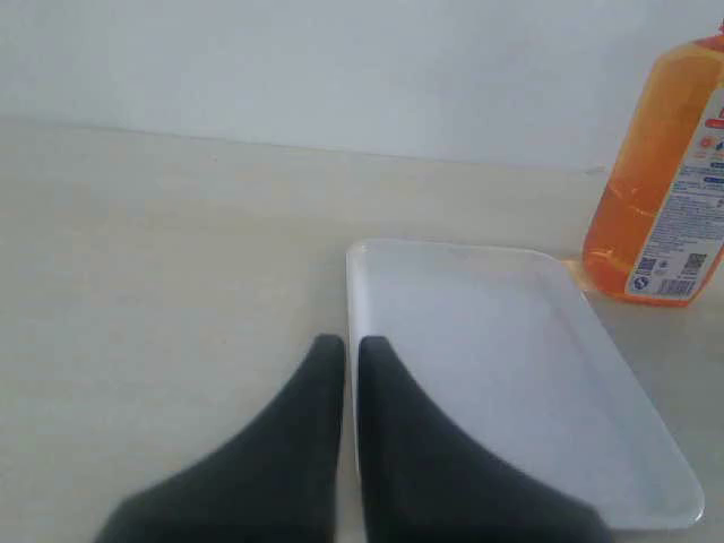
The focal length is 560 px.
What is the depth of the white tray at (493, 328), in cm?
38.8
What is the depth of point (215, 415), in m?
0.329
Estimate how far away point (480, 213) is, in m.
0.582
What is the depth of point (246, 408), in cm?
33.5
